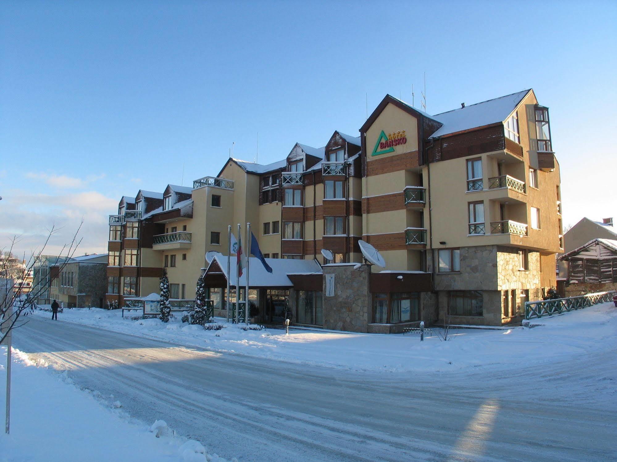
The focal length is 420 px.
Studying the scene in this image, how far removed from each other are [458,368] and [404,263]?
14104 mm

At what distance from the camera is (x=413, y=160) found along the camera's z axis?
2831 cm

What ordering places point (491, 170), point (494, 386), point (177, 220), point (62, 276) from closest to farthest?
point (494, 386) < point (491, 170) < point (177, 220) < point (62, 276)

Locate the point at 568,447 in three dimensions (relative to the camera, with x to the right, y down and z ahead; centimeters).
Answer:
(437, 365, 714)

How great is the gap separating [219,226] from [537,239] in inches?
1057

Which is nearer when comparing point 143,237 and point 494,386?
point 494,386

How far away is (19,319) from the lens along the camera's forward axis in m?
31.0

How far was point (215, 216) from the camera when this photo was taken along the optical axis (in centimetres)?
4038

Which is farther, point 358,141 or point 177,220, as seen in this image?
point 177,220

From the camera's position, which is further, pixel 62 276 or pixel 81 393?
pixel 62 276

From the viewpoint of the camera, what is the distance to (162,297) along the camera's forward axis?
1208 inches

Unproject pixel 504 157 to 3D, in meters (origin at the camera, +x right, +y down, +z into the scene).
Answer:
(12.18, -4.56, 26.34)

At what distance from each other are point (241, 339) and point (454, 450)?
597 inches

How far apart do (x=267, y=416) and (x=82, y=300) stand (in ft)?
171

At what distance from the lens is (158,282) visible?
156 feet

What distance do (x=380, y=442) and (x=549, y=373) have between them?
833 centimetres

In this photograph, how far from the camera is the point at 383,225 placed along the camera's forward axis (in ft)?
97.2

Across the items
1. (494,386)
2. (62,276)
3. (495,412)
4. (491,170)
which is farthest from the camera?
(62,276)

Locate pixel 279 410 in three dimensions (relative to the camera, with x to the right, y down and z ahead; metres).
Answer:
(-0.65, 3.99, 9.42)

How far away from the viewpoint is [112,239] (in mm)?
49500

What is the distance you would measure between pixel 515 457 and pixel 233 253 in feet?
86.6

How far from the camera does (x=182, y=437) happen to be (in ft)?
24.2

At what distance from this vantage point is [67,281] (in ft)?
184
